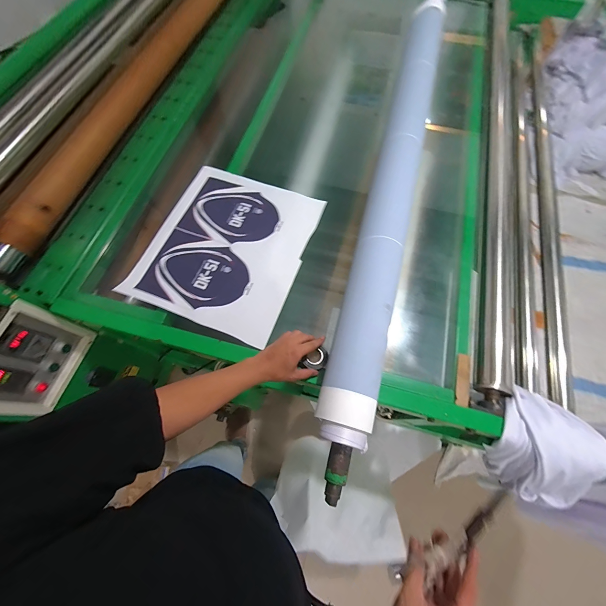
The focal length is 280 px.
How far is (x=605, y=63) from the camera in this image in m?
1.48

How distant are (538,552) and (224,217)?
7.752 feet

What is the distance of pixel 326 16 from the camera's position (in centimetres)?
188.8

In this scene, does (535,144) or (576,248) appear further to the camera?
(576,248)

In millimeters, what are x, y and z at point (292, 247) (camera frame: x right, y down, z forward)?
(-28, -146, 736)

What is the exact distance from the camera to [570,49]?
5.232 feet

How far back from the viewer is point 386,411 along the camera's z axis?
2.886ft

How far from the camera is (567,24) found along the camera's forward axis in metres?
1.63

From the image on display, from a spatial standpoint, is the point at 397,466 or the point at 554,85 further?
the point at 554,85

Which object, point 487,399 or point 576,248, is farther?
point 576,248

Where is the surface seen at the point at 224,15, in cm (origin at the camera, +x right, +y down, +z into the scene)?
(-31.6, -116.1, 113.6)

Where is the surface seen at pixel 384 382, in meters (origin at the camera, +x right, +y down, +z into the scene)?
(0.177, 0.173, 0.616)

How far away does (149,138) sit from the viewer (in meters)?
0.91

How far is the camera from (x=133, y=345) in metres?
0.96

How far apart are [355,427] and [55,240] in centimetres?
89.8

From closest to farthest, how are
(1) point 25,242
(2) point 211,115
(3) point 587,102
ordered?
(1) point 25,242, (2) point 211,115, (3) point 587,102

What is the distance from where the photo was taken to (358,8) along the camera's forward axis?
6.269 ft

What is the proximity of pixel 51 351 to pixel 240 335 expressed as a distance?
1.703ft

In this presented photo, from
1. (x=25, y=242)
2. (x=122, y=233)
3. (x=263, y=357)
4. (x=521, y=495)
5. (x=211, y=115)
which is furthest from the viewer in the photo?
(x=211, y=115)

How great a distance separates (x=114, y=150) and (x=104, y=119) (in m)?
0.09

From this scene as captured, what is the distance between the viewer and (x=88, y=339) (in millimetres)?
826

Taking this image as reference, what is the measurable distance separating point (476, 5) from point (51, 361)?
2007 millimetres

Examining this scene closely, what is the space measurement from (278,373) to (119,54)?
108.4 centimetres
